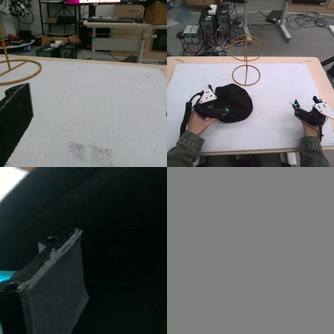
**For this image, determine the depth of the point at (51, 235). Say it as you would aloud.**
eleven centimetres

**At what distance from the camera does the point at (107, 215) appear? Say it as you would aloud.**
eleven centimetres

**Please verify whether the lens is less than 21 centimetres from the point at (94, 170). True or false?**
true

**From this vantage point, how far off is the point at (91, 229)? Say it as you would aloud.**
ten centimetres

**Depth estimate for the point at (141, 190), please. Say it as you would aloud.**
ten centimetres

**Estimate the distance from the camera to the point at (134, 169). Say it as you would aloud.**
ten centimetres

